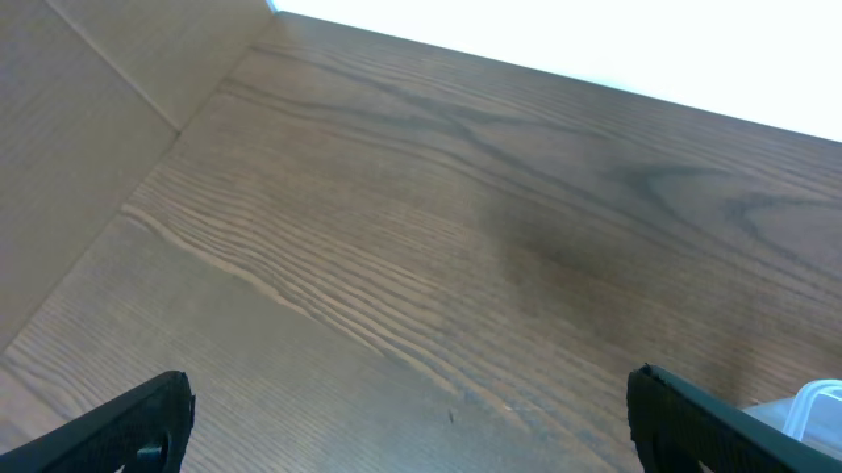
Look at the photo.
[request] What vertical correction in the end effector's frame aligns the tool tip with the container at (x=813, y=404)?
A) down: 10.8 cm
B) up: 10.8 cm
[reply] A
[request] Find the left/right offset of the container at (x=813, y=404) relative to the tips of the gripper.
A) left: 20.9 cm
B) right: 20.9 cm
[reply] B
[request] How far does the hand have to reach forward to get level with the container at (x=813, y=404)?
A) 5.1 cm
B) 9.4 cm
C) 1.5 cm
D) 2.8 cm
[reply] B
